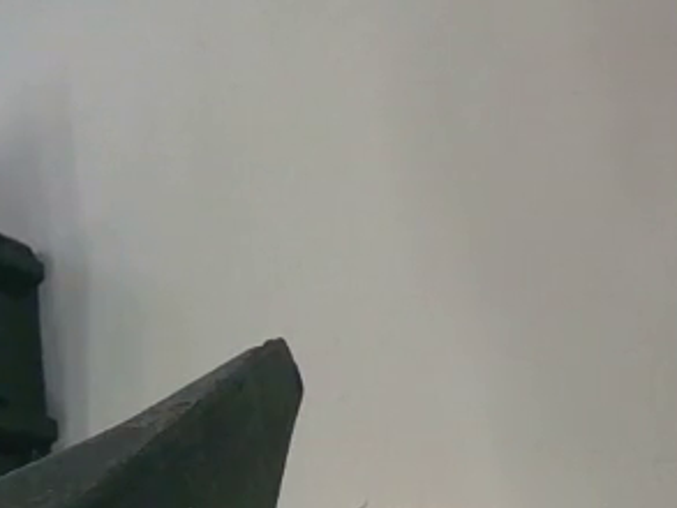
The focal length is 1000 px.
1. Distance from camera: which is greater, point (269, 319) or point (213, 405)?
point (269, 319)
2. Now find how far point (373, 488) is from point (340, 105). In cm, please.
17.0 centimeters
3. Which of point (539, 451) and point (216, 356) is at the greater distance from the camera?
point (216, 356)
4. Depth estimate for point (340, 105), please. In cm, please.
43.5 centimeters
5. Guess how far point (373, 488) is from the lens. In cm, please.
34.3 centimeters
6. What's the depth of point (606, 275) in this frame in cm?
31.5 centimeters
7. Can you measure point (269, 319) to point (213, 405) in cm?
28.3 centimeters
